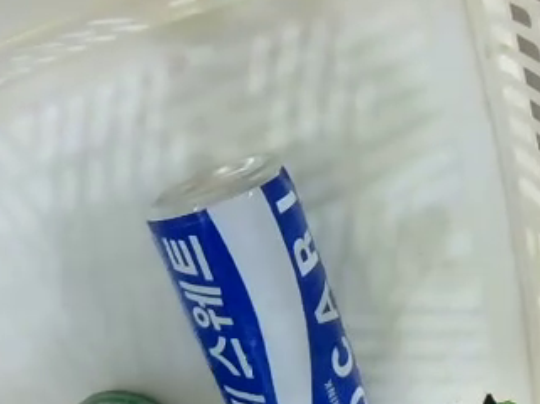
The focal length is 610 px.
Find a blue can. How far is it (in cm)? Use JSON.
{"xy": [234, 241], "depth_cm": 18.5}
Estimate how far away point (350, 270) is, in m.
0.244
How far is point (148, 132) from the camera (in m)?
0.224
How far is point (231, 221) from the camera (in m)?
0.183
